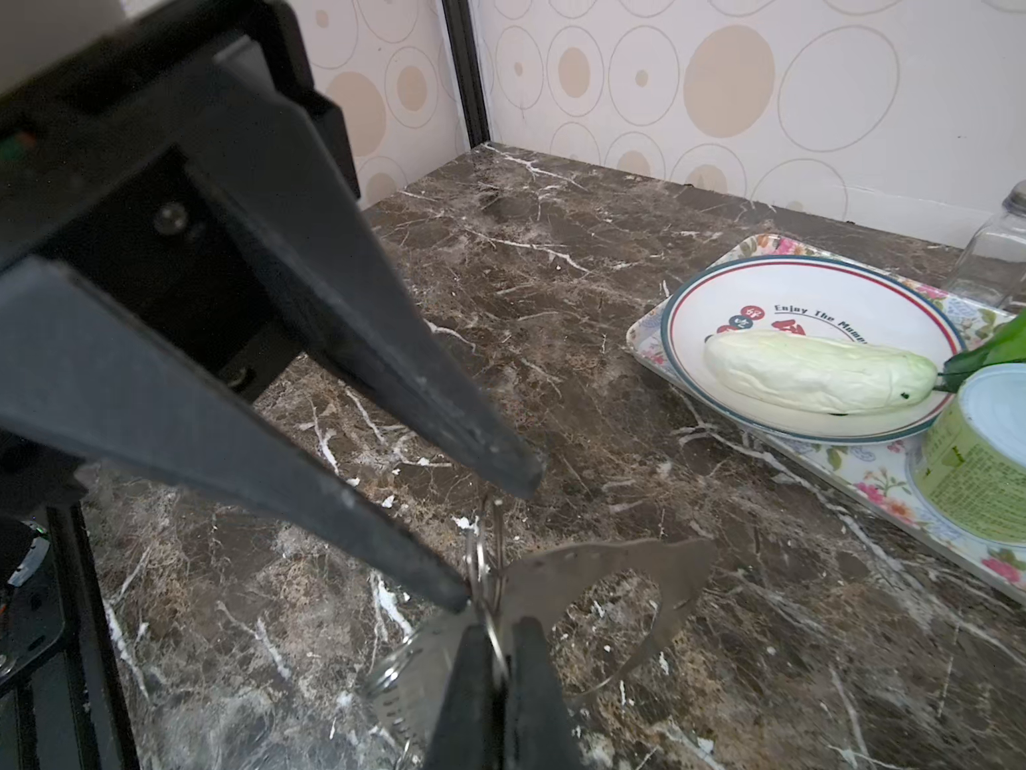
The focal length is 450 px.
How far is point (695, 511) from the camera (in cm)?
29.3
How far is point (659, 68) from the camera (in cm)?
55.4
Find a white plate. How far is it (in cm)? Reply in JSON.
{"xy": [819, 297], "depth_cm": 38.0}
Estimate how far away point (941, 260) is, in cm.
40.4
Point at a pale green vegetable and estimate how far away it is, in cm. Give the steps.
Location: (815, 375)
Opposite edges: (813, 411), (824, 339)
Apparent size = √((824 − 813)² + (411 − 339)²) = 73 px
Real size ≈ 4.6 cm
Distance from the camera = focal length × real size ÷ apparent size = 450 × 4.6 ÷ 73 = 28.4 cm
